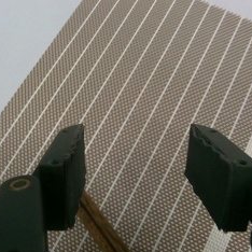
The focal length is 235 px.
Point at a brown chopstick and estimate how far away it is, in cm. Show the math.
Location: (102, 233)
Endpoints: (93, 236), (110, 224)
Apparent size = √((110 − 93)² + (236 − 224)²) = 21 px
Real size ≈ 1.2 cm
Depth = focal length × real size ÷ apparent size = 235 × 1.2 ÷ 21 = 13.4 cm
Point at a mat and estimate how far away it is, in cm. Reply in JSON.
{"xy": [190, 65], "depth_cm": 16.4}
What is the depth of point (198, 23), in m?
0.173
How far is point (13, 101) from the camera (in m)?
0.158
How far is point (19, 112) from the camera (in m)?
0.156
